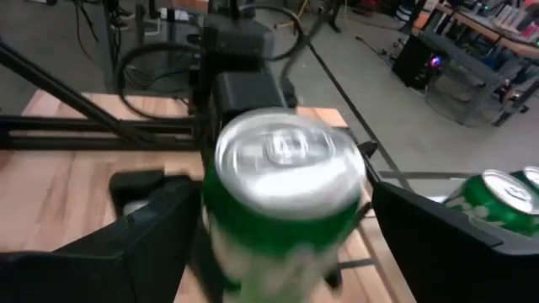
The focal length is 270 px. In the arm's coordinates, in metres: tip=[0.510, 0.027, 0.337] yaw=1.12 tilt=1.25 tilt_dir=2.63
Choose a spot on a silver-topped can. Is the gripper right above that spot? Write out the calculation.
Silver-topped can: at (285, 178)
Where the gripper would land: (294, 195)
Gap right in the picture ≈ -0.009 m
Gap up in the picture ≈ -0.009 m (measured in the arm's xy plane; from this camera angle, the point appears above the landing spot)
Picture right, in the arm's axes = (cos(yaw), sin(yaw)) = (cos(1.12), sin(1.12)) = (0.436, 0.900)
Picture up, in the arm's axes = (-sin(yaw), cos(yaw)) = (-0.900, 0.436)
Move = gap right · picture right + gap up · picture up = -0.009 · (0.436, 0.900) + (-0.009) · (-0.900, 0.436) = (0.004, -0.012) m
New position = tip + move = (0.510, 0.027) + (0.004, -0.012) = (0.514, 0.015) m
Distance to move = √(0.004² + (-0.012)²) = 0.013 m
Lined up (within 0.02 m)? 0.013 < 0.02, so yes
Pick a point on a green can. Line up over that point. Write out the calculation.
Green can: at (493, 197)
Where the gripper would land: (294, 195)
Gap right in the picture ≈ 0.223 m
Gap up in the picture ≈ 0.100 m
Picture right, in the arm's axes = (cos(yaw), sin(yaw)) = (cos(1.12), sin(1.12)) = (0.436, 0.900)
Picture up, in the arm's axes = (-sin(yaw), cos(yaw)) = (-0.900, 0.436)
Move = gap right · picture right + gap up · picture up = 0.223 · (0.436, 0.900) + 0.100 · (-0.900, 0.436) = (0.007, 0.244) m
New position = tip + move = (0.510, 0.027) + (0.007, 0.244) = (0.517, 0.271) m
Distance to move = √(0.007² + 0.244²) = 0.244 m
Already lined up (within 0.02 m)? 0.244 ≥ 0.02, so no
